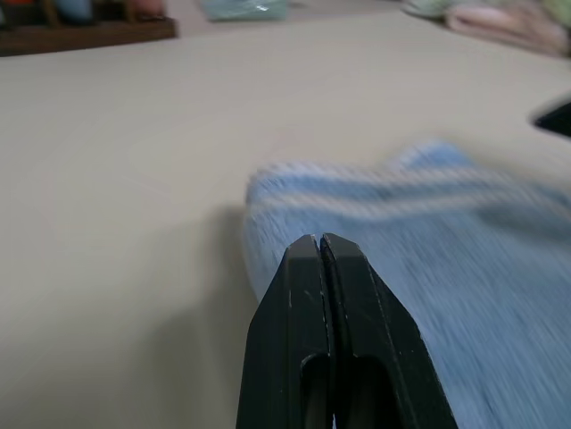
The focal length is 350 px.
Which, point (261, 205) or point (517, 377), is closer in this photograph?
point (517, 377)

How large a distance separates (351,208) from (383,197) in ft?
0.064

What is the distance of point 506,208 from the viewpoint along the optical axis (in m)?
0.169

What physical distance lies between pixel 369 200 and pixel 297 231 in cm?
4.4

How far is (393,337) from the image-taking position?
6.1 cm

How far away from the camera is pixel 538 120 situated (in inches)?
7.17

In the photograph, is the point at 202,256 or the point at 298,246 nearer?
the point at 298,246

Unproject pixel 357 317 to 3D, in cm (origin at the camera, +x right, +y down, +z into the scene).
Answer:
(1.3, 1.8, 6.3)

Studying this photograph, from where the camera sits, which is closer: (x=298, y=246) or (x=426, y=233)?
(x=298, y=246)

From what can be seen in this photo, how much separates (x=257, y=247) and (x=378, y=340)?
7.6 cm

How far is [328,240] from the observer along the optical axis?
0.086 metres

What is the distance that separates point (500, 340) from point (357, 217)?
68 mm

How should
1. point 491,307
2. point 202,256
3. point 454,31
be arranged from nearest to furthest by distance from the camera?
point 491,307 < point 202,256 < point 454,31

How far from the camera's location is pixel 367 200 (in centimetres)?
16.1

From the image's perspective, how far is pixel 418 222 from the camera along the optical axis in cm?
15.6

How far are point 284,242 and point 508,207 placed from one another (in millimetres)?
117

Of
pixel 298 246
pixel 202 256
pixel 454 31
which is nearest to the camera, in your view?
pixel 298 246

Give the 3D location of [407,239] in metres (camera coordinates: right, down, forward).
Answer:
(0.051, 0.010, 0.148)

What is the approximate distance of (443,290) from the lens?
0.424 feet

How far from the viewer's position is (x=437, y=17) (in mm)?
594

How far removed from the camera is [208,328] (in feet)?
0.443

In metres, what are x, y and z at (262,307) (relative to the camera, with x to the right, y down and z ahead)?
(-0.004, 0.017, 0.066)
